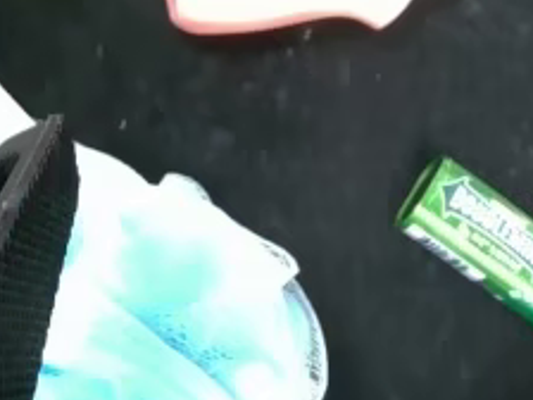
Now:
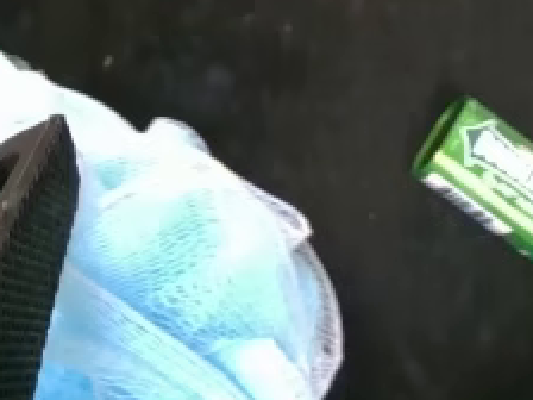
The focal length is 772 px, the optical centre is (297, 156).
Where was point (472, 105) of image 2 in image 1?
[448, 164]
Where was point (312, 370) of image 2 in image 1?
[302, 393]
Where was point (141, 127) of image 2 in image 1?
[154, 181]
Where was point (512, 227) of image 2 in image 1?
[486, 274]
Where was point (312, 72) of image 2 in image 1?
[305, 134]
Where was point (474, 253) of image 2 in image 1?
[452, 298]
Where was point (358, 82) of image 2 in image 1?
[345, 142]
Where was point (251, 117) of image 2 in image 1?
[249, 174]
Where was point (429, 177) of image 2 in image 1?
[410, 228]
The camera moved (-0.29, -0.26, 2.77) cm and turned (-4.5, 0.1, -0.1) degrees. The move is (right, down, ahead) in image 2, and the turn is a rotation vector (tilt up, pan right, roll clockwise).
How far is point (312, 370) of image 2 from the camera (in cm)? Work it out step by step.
Match in image 1: (302, 393)
Lens distortion: small
Without the rotation = (302, 393) rotated by (4.5, -0.1, 0.1) degrees = (300, 328)
Disparity in y = 328 - 370 = -42 px
Pixels from centre = 328 - 156 = 172 px
Depth = (focal length * move down - pixels from centre * move ahead) / disparity = (772 * (-0.26) - 172 * 2.77) / (-42) = (-200.72 - 476.44) / (-42) = -677.16 / (-42) = 16.1 cm
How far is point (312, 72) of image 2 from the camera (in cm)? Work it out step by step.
Match in image 1: (305, 134)
Lens distortion: small
Without the rotation = (305, 134) rotated by (4.5, -0.1, 0.1) degrees = (304, 73)
Disparity in x = 304 - 312 = -8 px, too small to triangulate
Estimated depth ~ 24.7 cm
